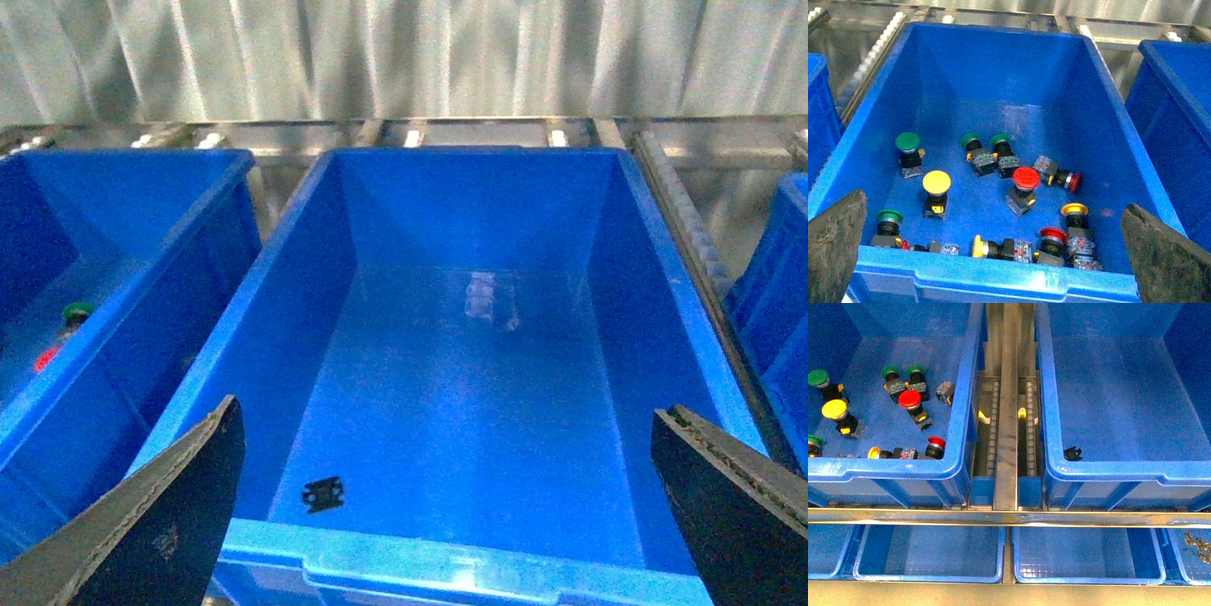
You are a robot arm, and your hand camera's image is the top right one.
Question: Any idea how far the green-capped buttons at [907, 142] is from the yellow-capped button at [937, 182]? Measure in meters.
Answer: My estimate is 0.097 metres.

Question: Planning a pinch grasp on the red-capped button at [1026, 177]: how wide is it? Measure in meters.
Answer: 0.040 metres, roughly.

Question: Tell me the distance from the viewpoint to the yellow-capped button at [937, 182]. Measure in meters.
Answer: Somewhere near 0.453 metres.

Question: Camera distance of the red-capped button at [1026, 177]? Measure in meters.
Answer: About 0.455 metres from the camera.

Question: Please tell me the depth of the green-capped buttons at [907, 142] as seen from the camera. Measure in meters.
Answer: I'd estimate 0.511 metres.

